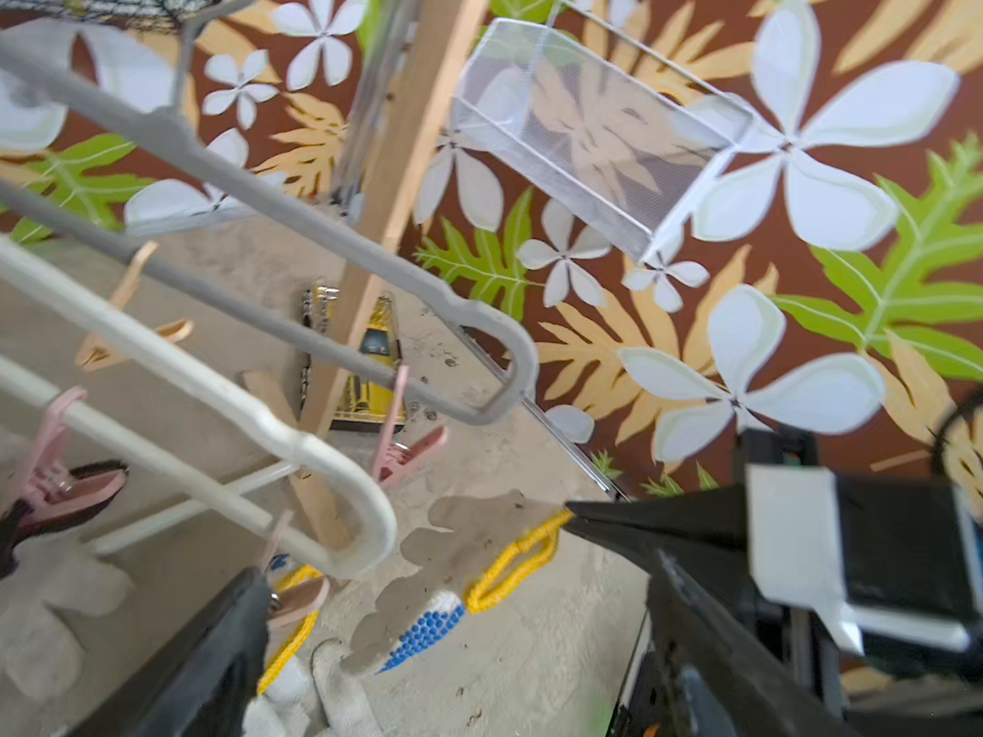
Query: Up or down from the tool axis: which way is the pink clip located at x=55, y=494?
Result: down
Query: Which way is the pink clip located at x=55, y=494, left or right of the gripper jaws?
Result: left
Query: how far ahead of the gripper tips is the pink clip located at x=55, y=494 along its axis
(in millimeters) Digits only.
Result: 78
